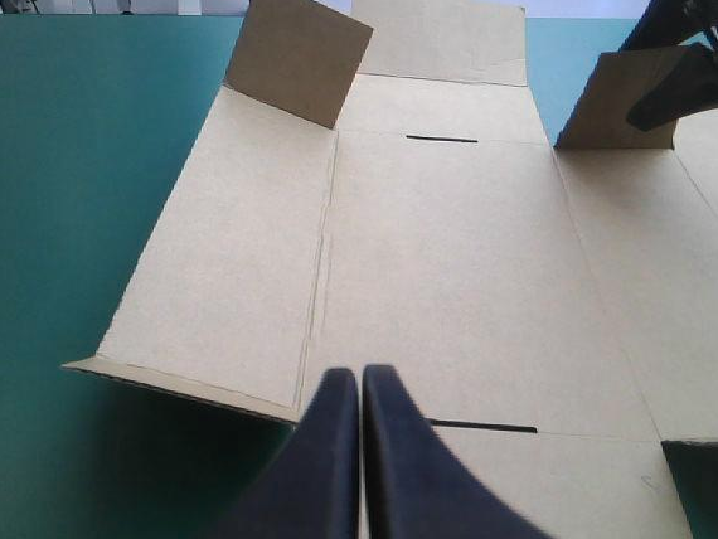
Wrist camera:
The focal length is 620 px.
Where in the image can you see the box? <460, 256>
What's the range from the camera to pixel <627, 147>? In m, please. I'd say 0.514 meters.
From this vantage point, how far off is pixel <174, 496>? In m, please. Its depth is about 0.280 meters.
